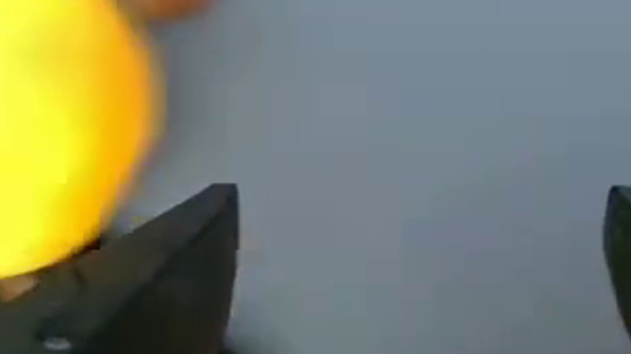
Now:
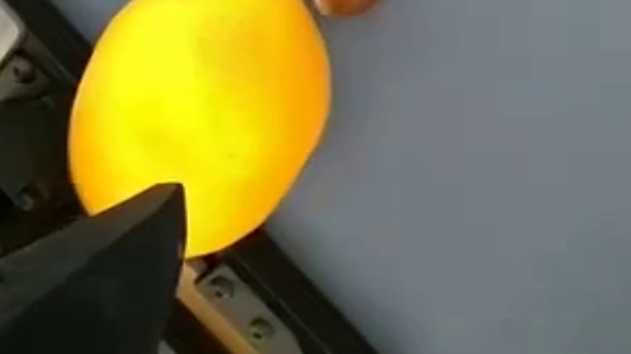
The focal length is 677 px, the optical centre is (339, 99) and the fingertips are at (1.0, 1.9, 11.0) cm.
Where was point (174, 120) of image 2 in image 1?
out of view
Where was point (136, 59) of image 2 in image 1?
out of view
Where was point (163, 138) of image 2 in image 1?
out of view
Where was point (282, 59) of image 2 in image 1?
[96, 63]
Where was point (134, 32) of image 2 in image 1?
out of view
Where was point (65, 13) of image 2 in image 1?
out of view
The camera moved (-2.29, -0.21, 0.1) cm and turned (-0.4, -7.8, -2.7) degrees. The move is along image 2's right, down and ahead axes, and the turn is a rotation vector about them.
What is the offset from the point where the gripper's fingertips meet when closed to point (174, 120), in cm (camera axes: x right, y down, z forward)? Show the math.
Match in image 1: out of view, so can't triangulate
Estimated depth ≈ 17.1 cm
Right of the camera = (x - centre x) * depth / focal length = (174 - 339) * 17.1 / 677 = -4.2 cm
Down from the camera = (y - centre y) * depth / focal length = (120 - 99) * 17.1 / 677 = 0.5 cm
From the fingertips = (right, down, depth) - fingertips = (-4.2, 0.5, 17.1) - (1.0, 1.9, 11.0) = (-5.2, -1.4, 6.1) cm
Between the fingers? no
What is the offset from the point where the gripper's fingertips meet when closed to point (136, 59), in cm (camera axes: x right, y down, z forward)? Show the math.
Match in image 1: out of view, so can't triangulate
Estimated depth ≈ 17.3 cm
Right of the camera = (x - centre x) * depth / focal length = (136 - 339) * 17.3 / 677 = -5.2 cm
Down from the camera = (y - centre y) * depth / focal length = (59 - 99) * 17.3 / 677 = -1.0 cm
From the fingertips = (right, down, depth) - fingertips = (-5.2, -1.0, 17.3) - (1.0, 1.9, 11.0) = (-6.2, -2.9, 6.3) cm
Between the fingers? no
